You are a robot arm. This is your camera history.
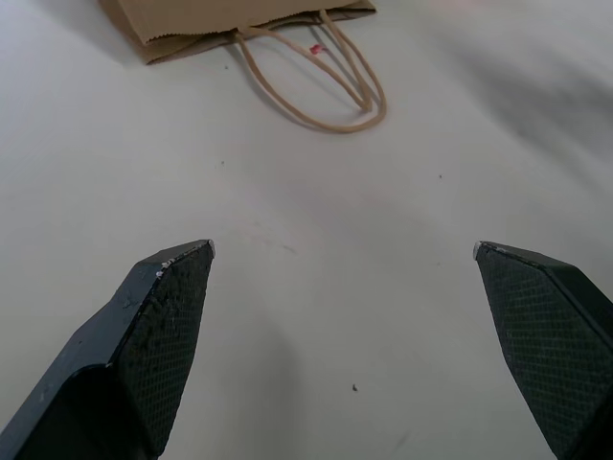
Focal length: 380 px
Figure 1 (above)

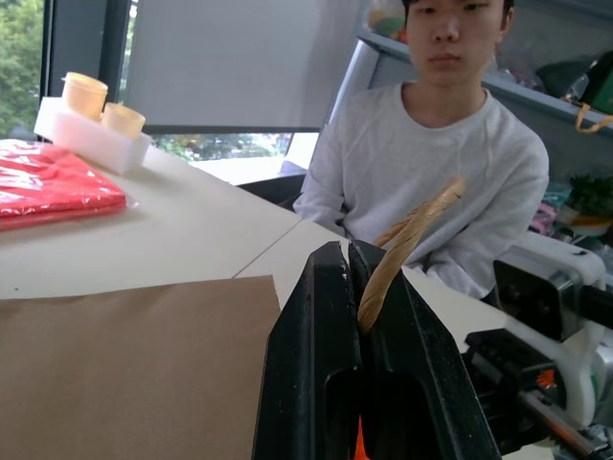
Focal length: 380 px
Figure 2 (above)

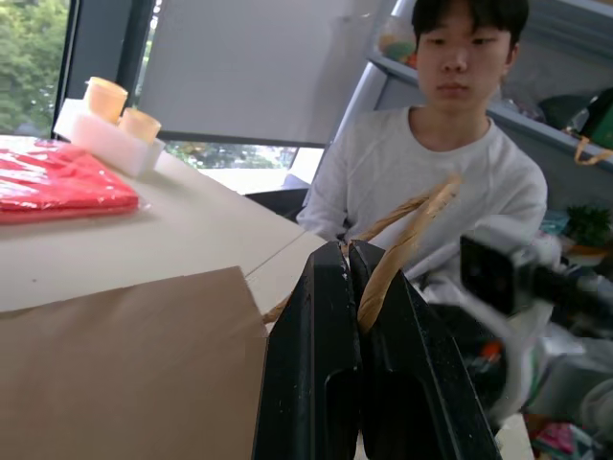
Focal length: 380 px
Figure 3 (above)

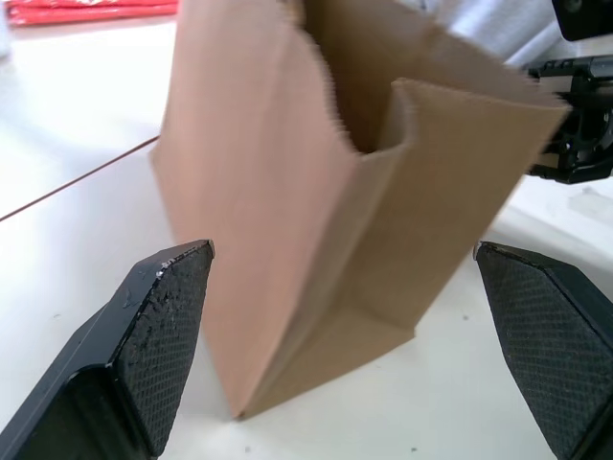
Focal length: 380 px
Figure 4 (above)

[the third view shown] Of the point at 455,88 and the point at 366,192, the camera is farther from the point at 366,192.
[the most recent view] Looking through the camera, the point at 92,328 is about six centimetres away.
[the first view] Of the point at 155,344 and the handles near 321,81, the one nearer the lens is the point at 155,344.
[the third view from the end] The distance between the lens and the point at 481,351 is nineteen centimetres.
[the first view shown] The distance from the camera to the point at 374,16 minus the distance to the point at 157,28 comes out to ten centimetres.
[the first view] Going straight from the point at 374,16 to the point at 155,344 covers thirty-two centimetres.
